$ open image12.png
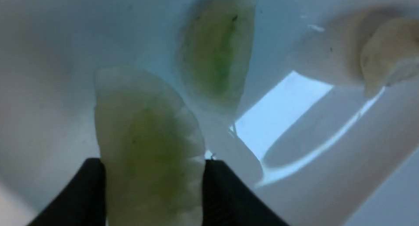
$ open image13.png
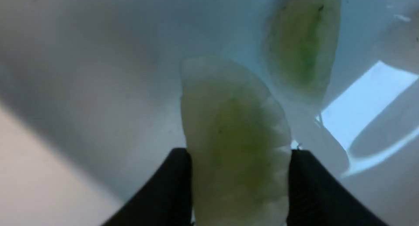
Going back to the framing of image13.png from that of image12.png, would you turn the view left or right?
left
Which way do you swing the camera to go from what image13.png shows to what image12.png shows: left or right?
right
